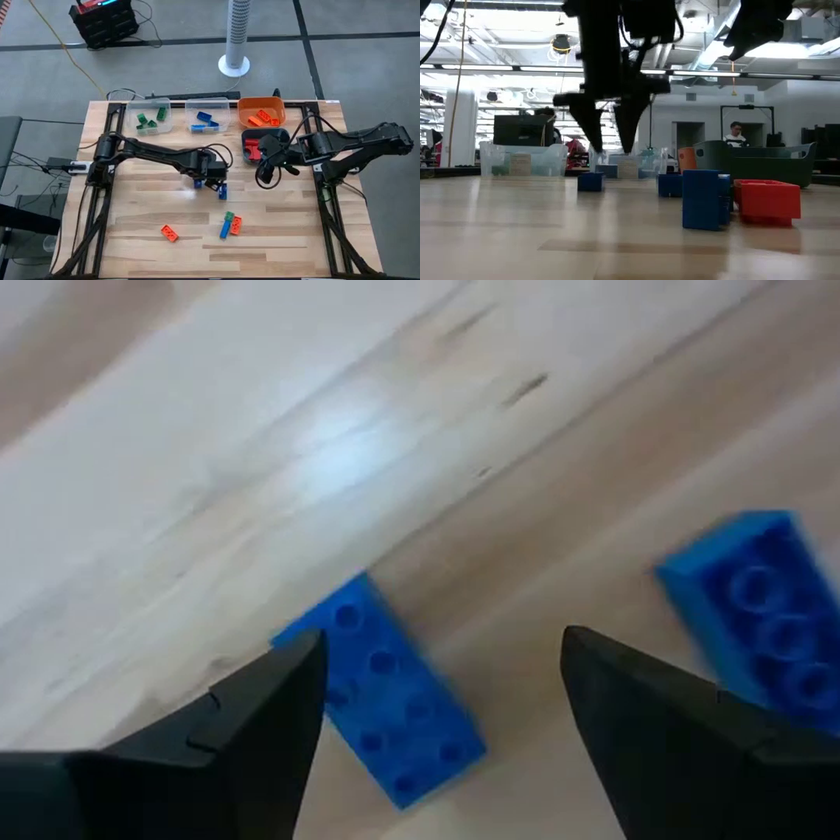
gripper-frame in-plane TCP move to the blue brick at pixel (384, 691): Left 0.014 meters and down 0.029 meters.
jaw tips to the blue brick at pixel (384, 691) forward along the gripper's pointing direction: 0.028 meters.
